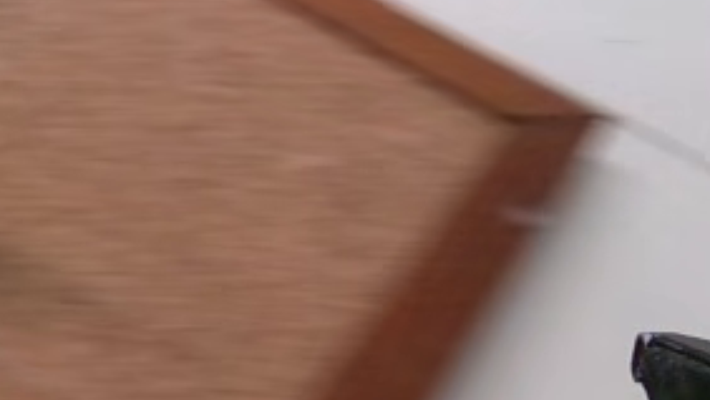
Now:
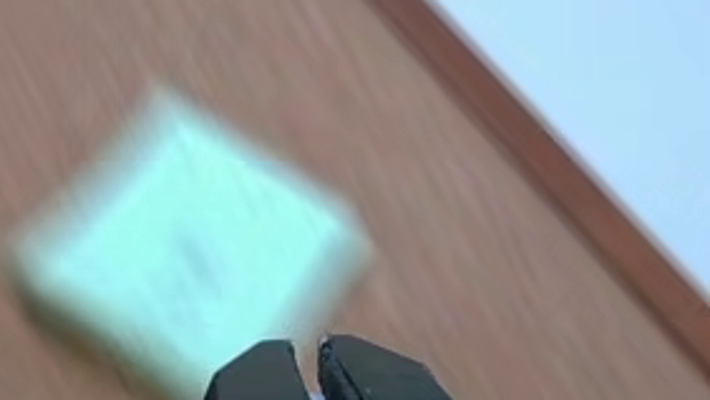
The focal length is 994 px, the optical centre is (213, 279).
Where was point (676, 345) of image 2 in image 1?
[313, 23]
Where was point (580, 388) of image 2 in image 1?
[219, 89]
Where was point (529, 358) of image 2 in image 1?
[160, 78]
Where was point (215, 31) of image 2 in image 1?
out of view
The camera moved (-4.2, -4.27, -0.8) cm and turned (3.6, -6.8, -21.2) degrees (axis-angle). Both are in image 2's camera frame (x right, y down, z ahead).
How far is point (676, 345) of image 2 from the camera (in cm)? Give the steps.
Match in image 1: (313, 23)
Lens distortion: small
With the camera's turn undone = (313, 23) rotated by (-3.6, 6.8, 21.2) degrees = (506, 157)
Parallax in y = 157 - 345 = -188 px
Pixels from centre = 157 - 279 = -122 px
Depth = (focal length * move down - pixels from centre * move ahead) / parallax = (994 * (-4.27) - (-122) * (-0.8)) / (-188) = (-4244.38 - 97.6) / (-188) = -4341.98 / (-188) = 23.1 cm
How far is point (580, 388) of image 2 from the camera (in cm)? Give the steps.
Match in image 1: (219, 89)
Lens distortion: small
With the camera's turn undone = (219, 89) rotated by (-3.6, 6.8, 21.2) degrees = (392, 187)
Parallax in y = 187 - 388 = -201 px
Pixels from centre = 187 - 279 = -92 px
Depth = (focal length * move down - pixels from centre * move ahead) / parallax = (994 * (-4.27) - (-92) * (-0.8)) / (-201) = (-4244.38 - 73.6) / (-201) = -4317.98 / (-201) = 21.5 cm
